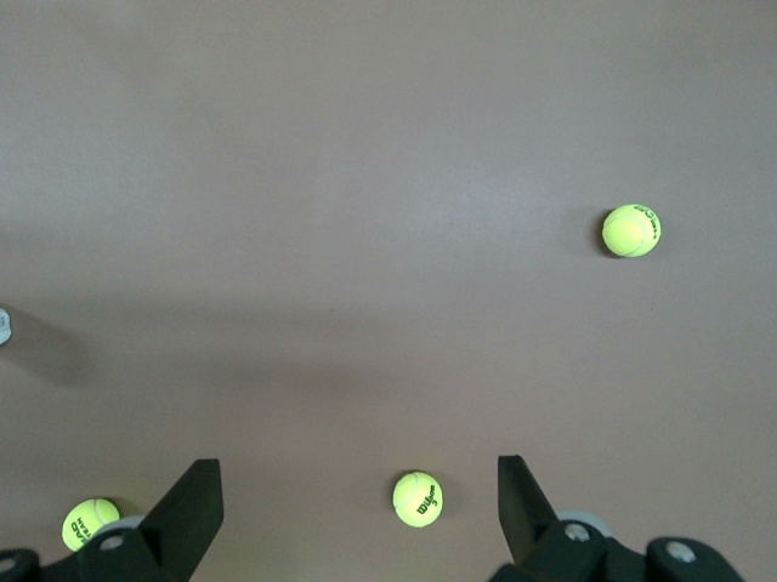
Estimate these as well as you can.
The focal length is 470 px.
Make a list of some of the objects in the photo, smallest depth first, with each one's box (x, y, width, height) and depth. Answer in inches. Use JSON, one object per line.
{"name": "yellow tennis ball", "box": [602, 204, 60, 54], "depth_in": 22.4}
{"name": "yellow tennis ball", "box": [393, 472, 50, 55], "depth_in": 24.3}
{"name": "yellow tennis ball", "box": [62, 498, 58, 54], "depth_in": 25.3}
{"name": "white plastic object", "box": [0, 308, 12, 38], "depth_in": 25.8}

